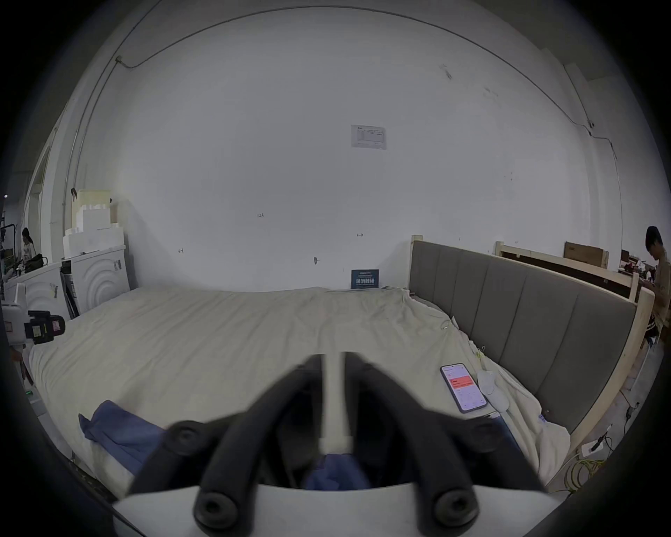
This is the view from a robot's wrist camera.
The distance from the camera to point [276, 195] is 1113 millimeters.
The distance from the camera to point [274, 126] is 1009 millimeters.
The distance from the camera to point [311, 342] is 627 millimeters.
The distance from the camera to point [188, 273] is 1169 millimeters.
